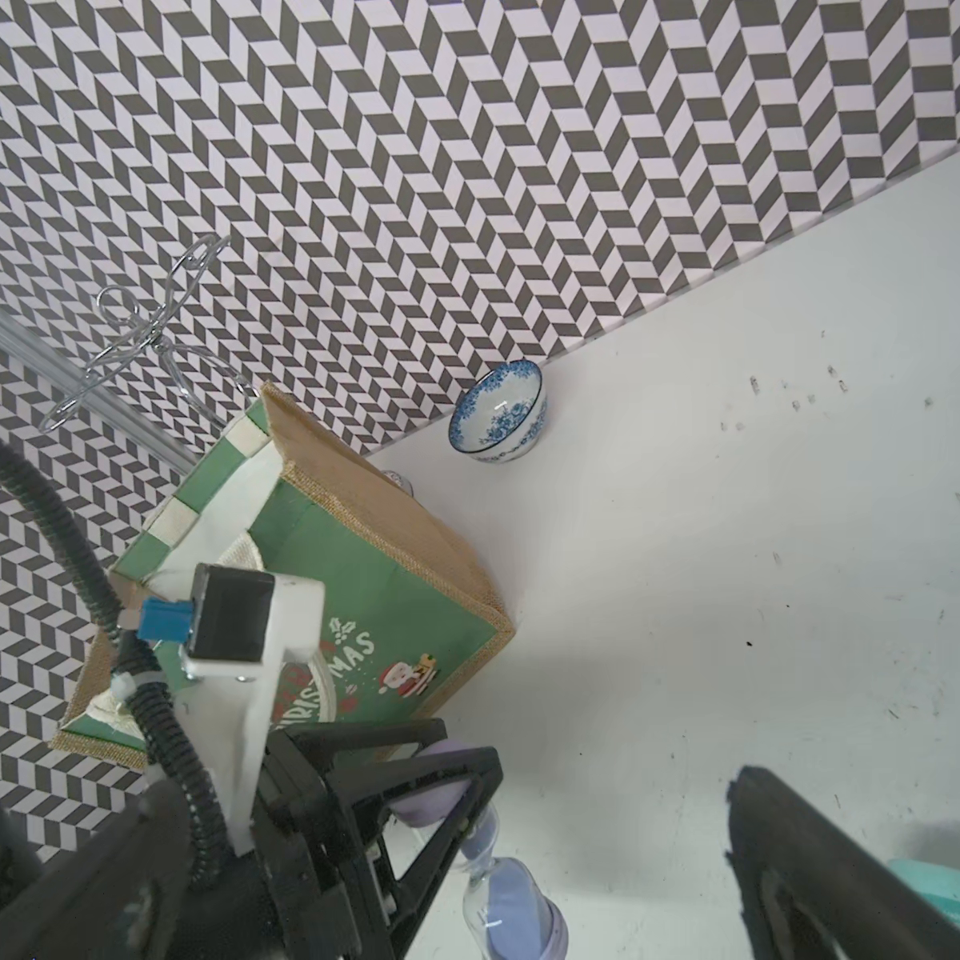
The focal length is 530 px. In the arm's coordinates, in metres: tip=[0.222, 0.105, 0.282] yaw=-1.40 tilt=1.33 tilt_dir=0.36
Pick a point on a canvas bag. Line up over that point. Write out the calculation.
Canvas bag: pixel (282, 491)
Going straight down, the gripper lands: below the picture
Gap right in the picture: about -0.154 m
Gap up in the picture: about 0.217 m
Picture right, in the arm's axes = (cos(yaw), sin(yaw)) = (cos(-1.40), sin(-1.40)) = (0.170, -0.985)
Picture up, in the arm's axes = (-sin(yaw), cos(yaw)) = (0.985, 0.170)
Move = gap right * picture right + gap up * picture up = -0.154 * (0.170, -0.985) + 0.217 * (0.985, 0.170) = (0.188, 0.189) m
New position = tip + move = (0.222, 0.105) + (0.188, 0.189) = (0.410, 0.294) m
Length of the move = sqrt(0.188^2 + 0.189^2) = 0.267 m
Lined up to begin with (within 0.02 m)? 0.267 >= 0.02, so no
